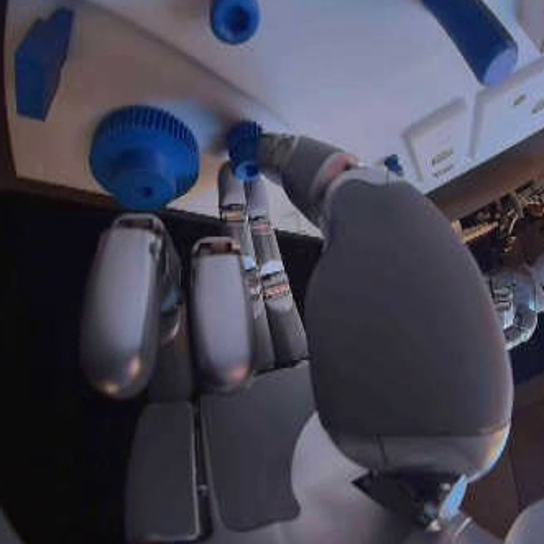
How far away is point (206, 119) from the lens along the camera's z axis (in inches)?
4.01

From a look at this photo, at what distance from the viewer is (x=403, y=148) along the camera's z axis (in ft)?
0.490

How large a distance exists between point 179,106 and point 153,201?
0.049 metres

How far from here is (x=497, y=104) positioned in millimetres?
87

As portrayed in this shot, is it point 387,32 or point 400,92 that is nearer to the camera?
point 387,32

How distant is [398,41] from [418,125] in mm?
81

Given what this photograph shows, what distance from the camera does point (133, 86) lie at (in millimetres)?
74

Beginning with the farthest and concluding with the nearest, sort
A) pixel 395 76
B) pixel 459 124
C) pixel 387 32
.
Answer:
1. pixel 459 124
2. pixel 395 76
3. pixel 387 32

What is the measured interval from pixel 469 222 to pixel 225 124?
1732 mm

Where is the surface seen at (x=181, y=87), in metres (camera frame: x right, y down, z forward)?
(-0.044, -0.064, 0.082)

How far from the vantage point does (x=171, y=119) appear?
0.311 ft

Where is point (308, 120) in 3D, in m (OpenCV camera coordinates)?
(0.018, -0.066, 0.107)

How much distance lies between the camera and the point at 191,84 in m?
0.082

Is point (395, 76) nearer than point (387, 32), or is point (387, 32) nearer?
point (387, 32)

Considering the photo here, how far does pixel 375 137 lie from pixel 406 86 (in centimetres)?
4.6

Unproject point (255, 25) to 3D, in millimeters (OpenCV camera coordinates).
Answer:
(-7, -51, 44)

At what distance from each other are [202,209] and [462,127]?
8.93 inches

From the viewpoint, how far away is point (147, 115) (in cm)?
8.7

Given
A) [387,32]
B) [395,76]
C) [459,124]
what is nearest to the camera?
[387,32]

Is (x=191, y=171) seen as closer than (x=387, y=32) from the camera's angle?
No

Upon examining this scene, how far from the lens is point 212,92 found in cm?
8.8

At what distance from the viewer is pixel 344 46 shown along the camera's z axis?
65 mm

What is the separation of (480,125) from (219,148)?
0.695 feet
